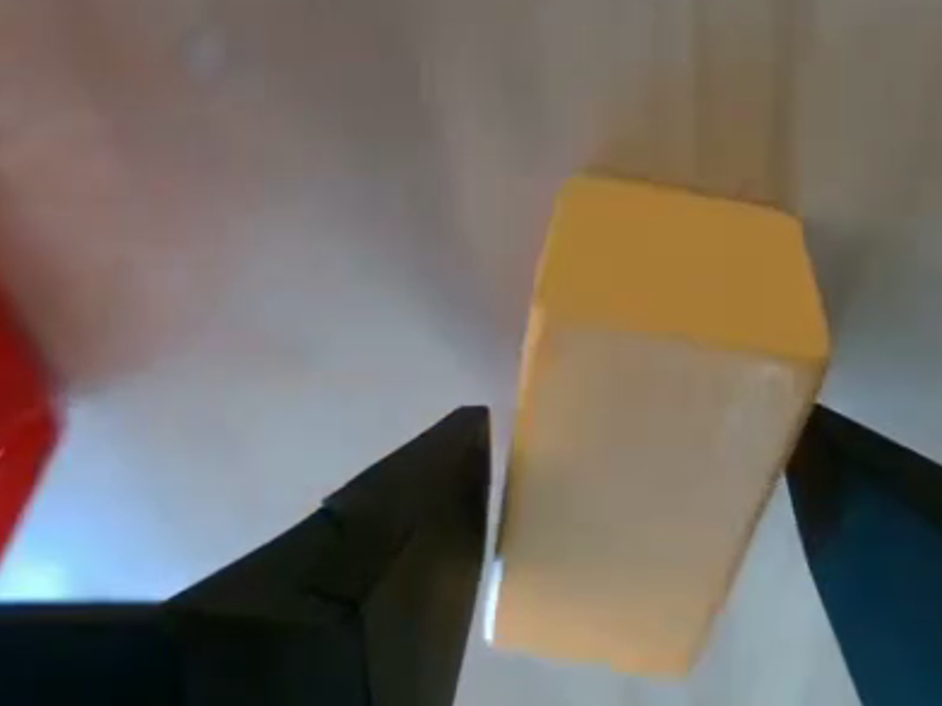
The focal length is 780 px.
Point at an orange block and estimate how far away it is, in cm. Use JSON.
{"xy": [659, 447], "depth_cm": 8.3}
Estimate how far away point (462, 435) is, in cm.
9.3
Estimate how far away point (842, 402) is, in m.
0.114
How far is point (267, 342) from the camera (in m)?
0.120
